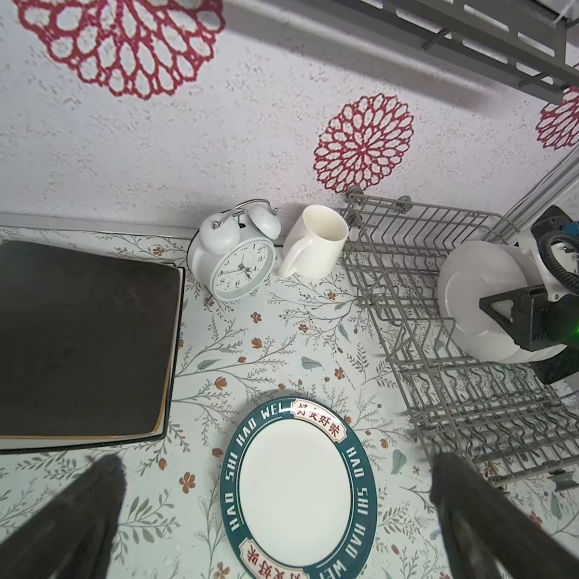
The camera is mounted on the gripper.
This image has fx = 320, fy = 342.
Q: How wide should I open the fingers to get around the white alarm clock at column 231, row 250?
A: My estimate is 0.124 m.
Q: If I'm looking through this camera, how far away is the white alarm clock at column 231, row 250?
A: 0.362 m from the camera.
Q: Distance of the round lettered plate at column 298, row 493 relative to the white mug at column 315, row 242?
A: About 0.298 m apart.
